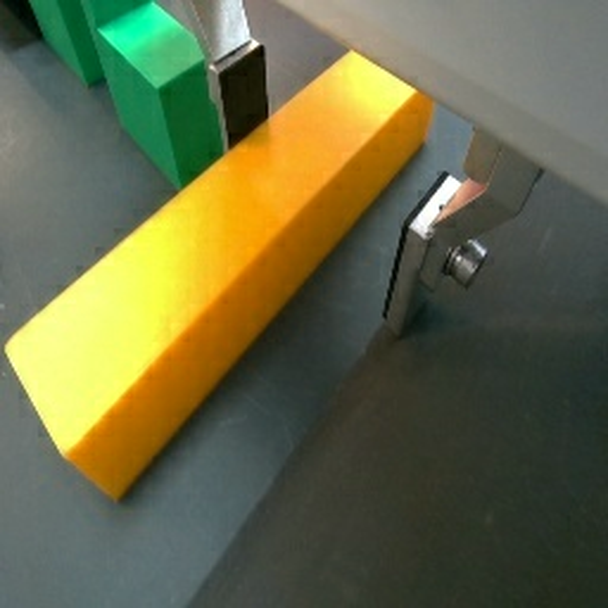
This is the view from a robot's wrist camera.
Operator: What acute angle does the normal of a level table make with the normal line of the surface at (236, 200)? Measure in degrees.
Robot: 0°
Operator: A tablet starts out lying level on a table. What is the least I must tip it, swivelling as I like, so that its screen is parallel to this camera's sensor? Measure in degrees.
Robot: 34°
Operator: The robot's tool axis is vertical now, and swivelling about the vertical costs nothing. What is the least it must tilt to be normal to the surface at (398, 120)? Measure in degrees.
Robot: 86°
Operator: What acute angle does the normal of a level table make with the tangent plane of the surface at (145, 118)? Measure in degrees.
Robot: 0°
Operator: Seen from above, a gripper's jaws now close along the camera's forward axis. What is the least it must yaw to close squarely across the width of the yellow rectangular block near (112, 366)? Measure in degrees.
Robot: 47°
